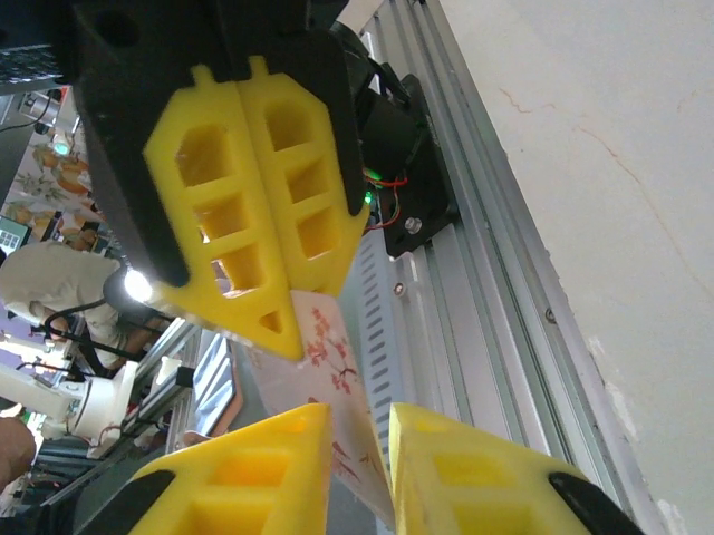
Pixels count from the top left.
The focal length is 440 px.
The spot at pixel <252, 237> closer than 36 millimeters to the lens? No
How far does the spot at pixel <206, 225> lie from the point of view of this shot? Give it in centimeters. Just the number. 10.0
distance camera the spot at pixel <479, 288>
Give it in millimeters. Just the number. 279
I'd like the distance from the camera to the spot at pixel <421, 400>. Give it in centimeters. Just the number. 28.4
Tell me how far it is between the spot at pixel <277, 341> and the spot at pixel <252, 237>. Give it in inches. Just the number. 1.0
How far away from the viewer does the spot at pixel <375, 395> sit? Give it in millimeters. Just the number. 323
